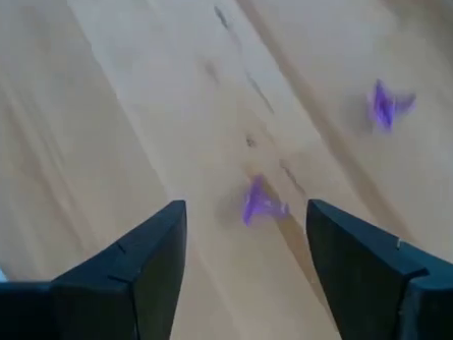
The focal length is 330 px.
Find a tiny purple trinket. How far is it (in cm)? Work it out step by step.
Position in the image: (262, 206)
Endpoints: (257, 176), (265, 214)
Span in pixels = sqrt((265 - 257)^2 + (214 - 176)^2) = 39 px
Actual span: about 2.0 cm
Distance = focal length * actual span / span in pixels = 330 * 2.0 / 39 = 16.9 cm
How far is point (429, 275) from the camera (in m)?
0.06
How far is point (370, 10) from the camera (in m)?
0.18
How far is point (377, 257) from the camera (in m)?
0.07
